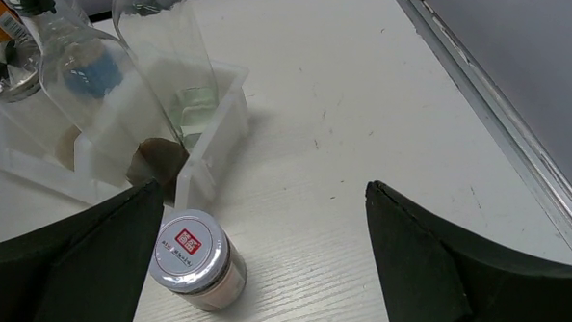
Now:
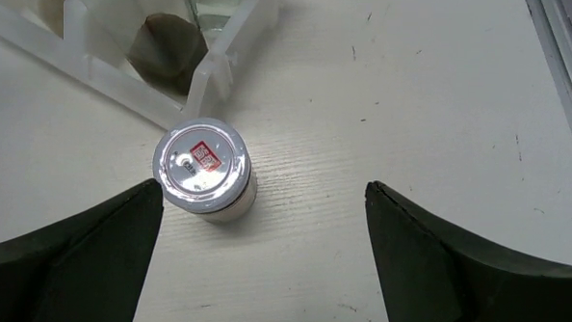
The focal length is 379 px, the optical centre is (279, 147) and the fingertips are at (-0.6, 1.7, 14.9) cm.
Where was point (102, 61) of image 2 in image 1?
[106, 183]
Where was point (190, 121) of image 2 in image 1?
[174, 215]
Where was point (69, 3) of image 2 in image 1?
[78, 142]
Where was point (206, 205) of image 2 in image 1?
[191, 283]
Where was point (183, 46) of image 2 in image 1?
[170, 160]
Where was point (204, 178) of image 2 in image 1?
[188, 260]
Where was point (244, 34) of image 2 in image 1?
[217, 142]
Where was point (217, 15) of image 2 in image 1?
[198, 133]
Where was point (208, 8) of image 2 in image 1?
[190, 128]
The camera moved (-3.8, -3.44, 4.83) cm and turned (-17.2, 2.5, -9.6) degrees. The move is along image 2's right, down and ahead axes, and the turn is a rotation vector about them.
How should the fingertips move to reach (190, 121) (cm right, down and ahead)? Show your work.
Match in image 1: (174, 215)
Lens distortion: small
Without the rotation = (174, 215) rotated by (17.2, -2.5, 9.6) degrees = (156, 81)
Disparity in y = 81 - 121 = -40 px
Pixels from centre = 81 - 147 = -66 px
Depth = (focal length * move down - pixels from centre * move ahead) / disparity = (379 * (-3.44) - (-66) * 4.83) / (-40) = (-1303.76 - (-318.78)) / (-40) = -984.98 / (-40) = 24.6 cm
Right of the camera = (x - centre x) * depth / focal length = (190 - 279) * 24.6 / 379 = -5.8 cm
Down from the camera = (y - centre y) * depth / focal length = (121 - 147) * 24.6 / 379 = -1.7 cm
From the fingertips = (right, down, depth) - fingertips = (-5.8, -1.7, 24.6) - (-0.6, 1.7, 14.9) = (-5.2, -3.4, 9.7) cm
Would the fingertips close on that exact spot? no
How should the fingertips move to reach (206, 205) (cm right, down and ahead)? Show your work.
Match in image 1: (191, 283)
Lens distortion: small
Without the rotation = (191, 283) rotated by (17.2, -2.5, 9.6) degrees = (167, 148)
Disparity in y = 148 - 205 = -57 px
Pixels from centre = 148 - 147 = 1 px
Depth = (focal length * move down - pixels from centre * move ahead) / disparity = (379 * (-3.44) - 1 * 4.83) / (-57) = (-1303.76 - 4.83) / (-57) = -1308.59 / (-57) = 23.0 cm
Right of the camera = (x - centre x) * depth / focal length = (206 - 279) * 23.0 / 379 = -4.4 cm
Down from the camera = (y - centre y) * depth / focal length = (205 - 147) * 23.0 / 379 = 3.5 cm
From the fingertips = (right, down, depth) - fingertips = (-4.4, 3.5, 23.0) - (-0.6, 1.7, 14.9) = (-3.8, 1.8, 8.1) cm
Would the fingertips close on that exact spot? no
